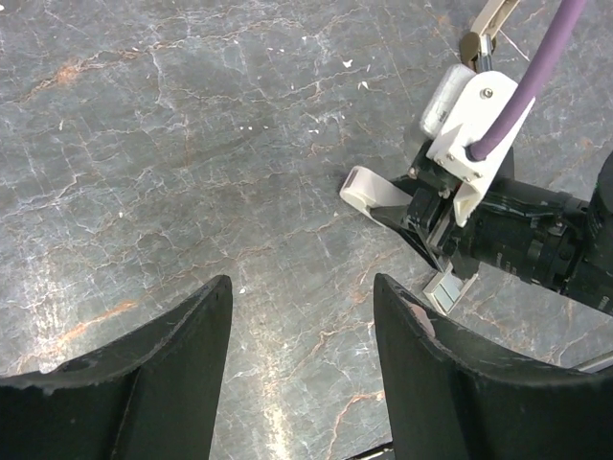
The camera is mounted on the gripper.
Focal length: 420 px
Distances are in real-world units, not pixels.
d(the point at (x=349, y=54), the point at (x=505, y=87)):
220 millimeters
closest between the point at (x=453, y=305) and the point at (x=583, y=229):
the point at (x=583, y=229)
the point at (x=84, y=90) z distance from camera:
291 millimeters
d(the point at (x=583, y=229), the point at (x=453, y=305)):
207 millimeters
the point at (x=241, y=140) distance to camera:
336 millimeters
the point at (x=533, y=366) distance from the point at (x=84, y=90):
319 millimeters
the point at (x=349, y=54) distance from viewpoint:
384 millimeters
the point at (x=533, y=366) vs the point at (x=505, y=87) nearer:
the point at (x=533, y=366)
